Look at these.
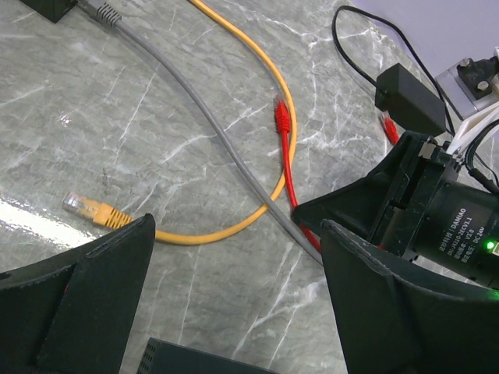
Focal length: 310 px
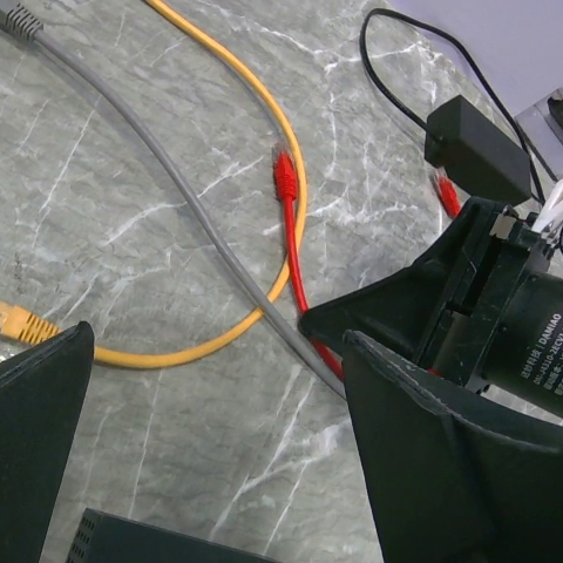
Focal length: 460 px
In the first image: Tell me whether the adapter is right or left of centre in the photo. right
